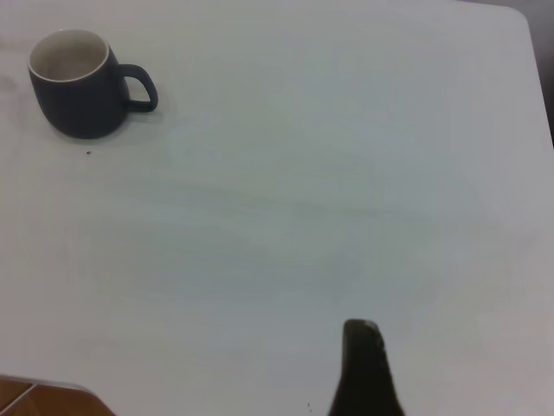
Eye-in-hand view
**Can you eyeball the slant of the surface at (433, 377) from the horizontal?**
0 degrees

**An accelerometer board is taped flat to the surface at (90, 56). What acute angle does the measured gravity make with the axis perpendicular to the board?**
58 degrees

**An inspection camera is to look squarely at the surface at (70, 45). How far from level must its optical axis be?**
34 degrees

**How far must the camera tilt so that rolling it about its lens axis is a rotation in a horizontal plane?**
32 degrees

